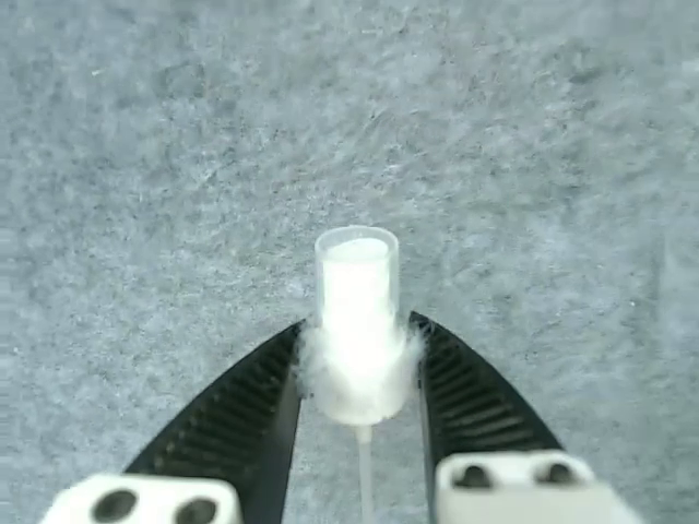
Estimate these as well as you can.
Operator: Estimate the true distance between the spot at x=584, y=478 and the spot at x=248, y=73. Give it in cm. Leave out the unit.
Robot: 12.6
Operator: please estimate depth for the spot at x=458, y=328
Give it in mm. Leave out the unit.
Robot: 180
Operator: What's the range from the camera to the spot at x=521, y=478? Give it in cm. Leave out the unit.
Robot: 7.5
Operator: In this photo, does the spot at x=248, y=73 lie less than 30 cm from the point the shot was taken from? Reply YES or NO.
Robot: YES.
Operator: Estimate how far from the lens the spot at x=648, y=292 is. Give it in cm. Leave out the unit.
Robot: 17.2
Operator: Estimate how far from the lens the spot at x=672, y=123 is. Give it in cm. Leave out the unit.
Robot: 14.5
